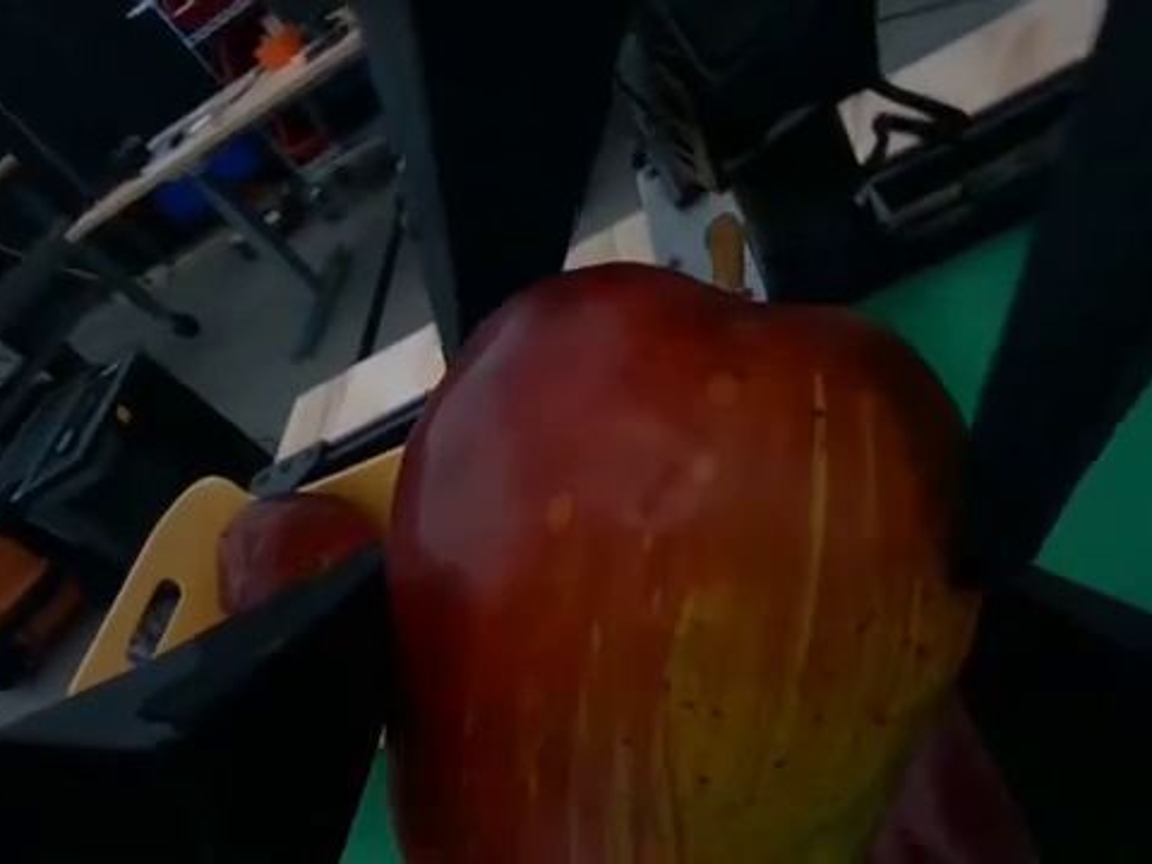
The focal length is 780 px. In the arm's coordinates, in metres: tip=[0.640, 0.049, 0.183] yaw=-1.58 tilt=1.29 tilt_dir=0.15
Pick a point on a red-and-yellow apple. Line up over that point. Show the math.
Red-and-yellow apple: pixel (675, 577)
Going straight down, the gripper lands at: (694, 574)
Error right in the image ≈ 0.009 m (as if seen from straight overhead; perspective puts the point's pixel left of the landing spot)
Error up in the image ≈ -0.025 m
Image right, in the arm's axes = (cos(yaw), sin(yaw)) = (cos(-1.58), sin(-1.58)) = (-0.009, -1.000)
Image up, in the arm's axes = (-sin(yaw), cos(yaw)) = (1.000, -0.009)
Move = error right * image right + error up * image up = 0.009 * (-0.009, -1.000) + (-0.025) * (1.000, -0.009) = (-0.025, -0.009) m
Goal = tip + move = (0.640, 0.049) + (-0.025, -0.009) = (0.615, 0.040) m
Length of the move = sqrt((-0.025)^2 + (-0.009)^2) = 0.027 m
Lined up before the move (within 0.02 m)? 0.027 >= 0.02, so no
